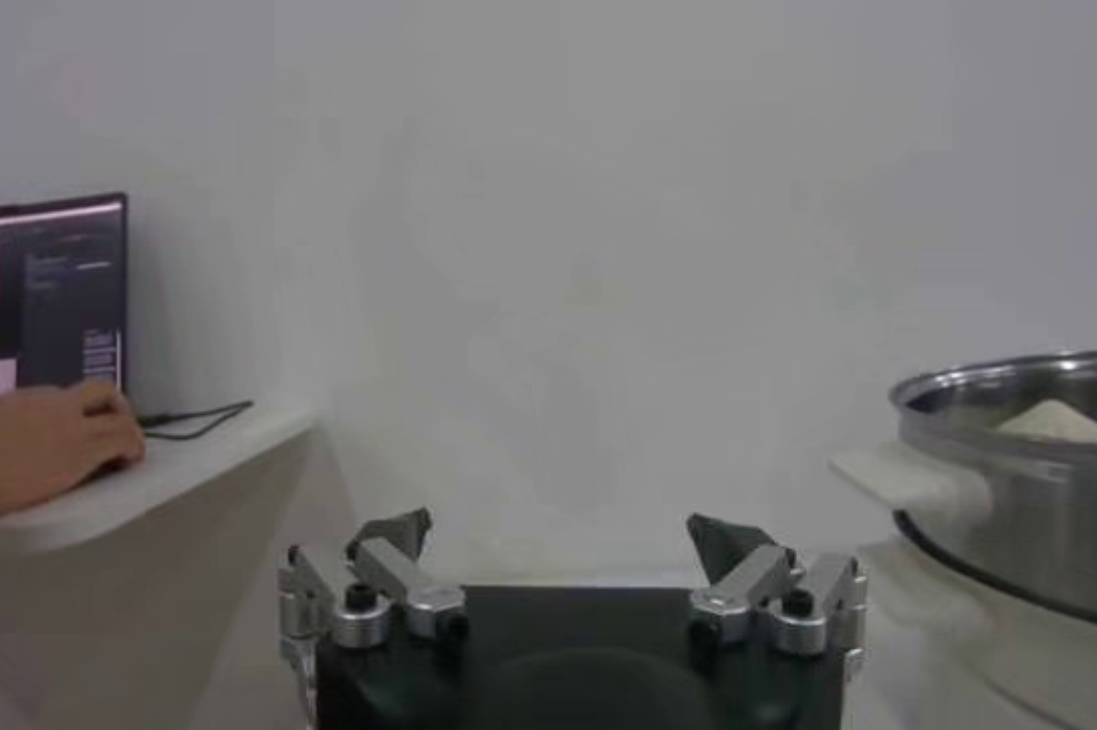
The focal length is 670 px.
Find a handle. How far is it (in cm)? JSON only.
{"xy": [916, 482], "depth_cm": 31.9}
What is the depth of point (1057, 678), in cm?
29.2
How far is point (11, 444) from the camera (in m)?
0.420
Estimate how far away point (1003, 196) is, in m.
0.632
